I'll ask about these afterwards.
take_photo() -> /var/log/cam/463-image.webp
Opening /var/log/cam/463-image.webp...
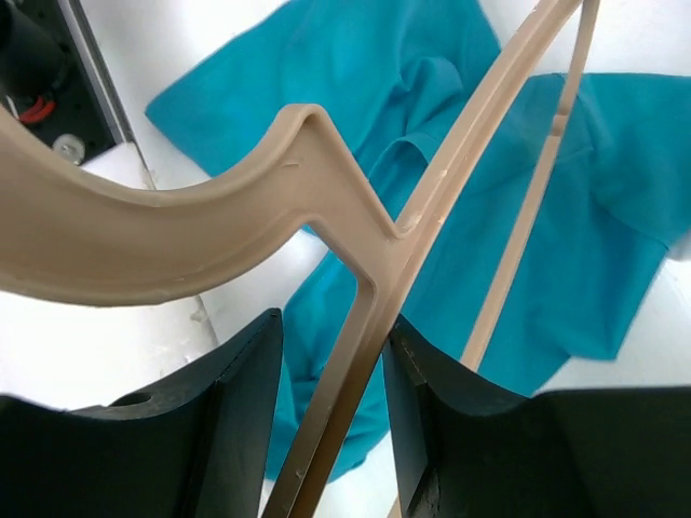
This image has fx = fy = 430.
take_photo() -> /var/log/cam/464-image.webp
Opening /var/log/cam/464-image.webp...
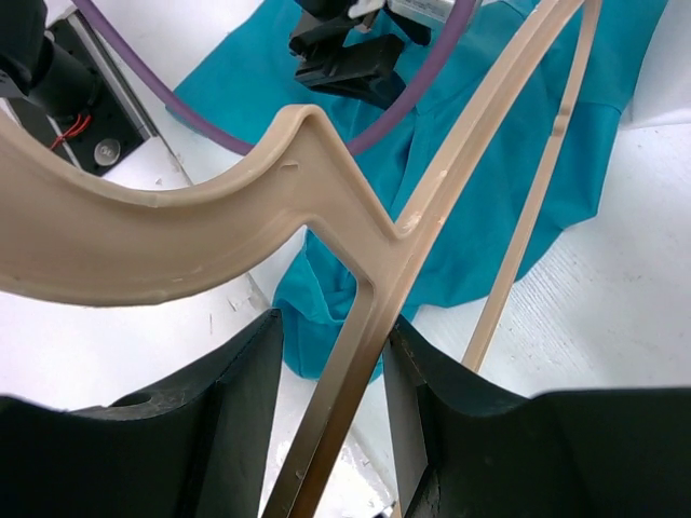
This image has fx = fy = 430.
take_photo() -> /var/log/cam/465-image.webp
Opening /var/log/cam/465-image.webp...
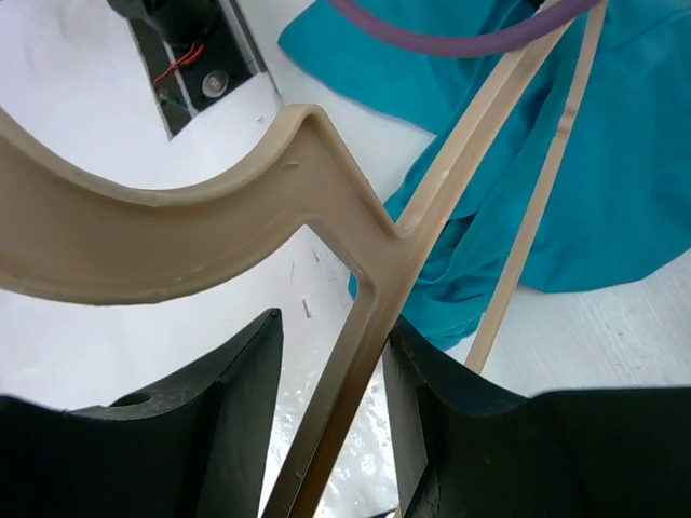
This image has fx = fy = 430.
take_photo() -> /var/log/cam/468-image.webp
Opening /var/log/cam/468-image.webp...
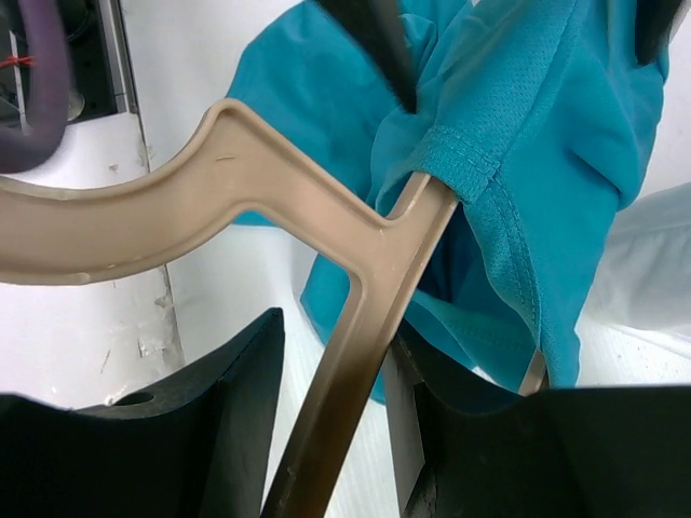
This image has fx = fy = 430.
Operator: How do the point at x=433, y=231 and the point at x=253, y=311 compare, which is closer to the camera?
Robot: the point at x=433, y=231
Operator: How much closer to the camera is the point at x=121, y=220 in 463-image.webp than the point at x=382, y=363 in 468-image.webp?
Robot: 0.044 metres
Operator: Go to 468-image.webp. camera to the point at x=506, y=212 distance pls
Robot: 0.122 metres
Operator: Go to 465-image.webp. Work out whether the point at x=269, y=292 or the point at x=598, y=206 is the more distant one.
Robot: the point at x=269, y=292
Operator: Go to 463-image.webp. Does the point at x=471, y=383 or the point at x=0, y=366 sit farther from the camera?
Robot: the point at x=0, y=366
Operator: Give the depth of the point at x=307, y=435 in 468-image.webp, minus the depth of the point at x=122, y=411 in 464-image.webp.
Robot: 0.045 metres
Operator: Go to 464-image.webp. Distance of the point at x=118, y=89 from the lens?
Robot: 0.447 metres
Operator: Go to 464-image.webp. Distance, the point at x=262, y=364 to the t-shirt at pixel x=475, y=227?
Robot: 0.255 metres
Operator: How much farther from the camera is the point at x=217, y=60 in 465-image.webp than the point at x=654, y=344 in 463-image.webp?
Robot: 0.145 metres
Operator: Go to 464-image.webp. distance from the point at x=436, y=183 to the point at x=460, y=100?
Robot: 0.225 metres
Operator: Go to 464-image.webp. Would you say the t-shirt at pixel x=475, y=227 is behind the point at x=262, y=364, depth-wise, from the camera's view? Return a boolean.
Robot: true
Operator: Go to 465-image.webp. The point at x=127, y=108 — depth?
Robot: 0.481 metres
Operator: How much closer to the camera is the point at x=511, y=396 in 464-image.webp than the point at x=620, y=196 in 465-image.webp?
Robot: 0.205 metres
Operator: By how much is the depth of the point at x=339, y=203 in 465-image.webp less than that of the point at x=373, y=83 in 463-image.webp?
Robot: 0.202 metres
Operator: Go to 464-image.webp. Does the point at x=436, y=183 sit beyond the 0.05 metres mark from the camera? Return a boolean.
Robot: true
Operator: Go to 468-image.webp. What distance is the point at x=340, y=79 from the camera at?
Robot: 0.343 metres
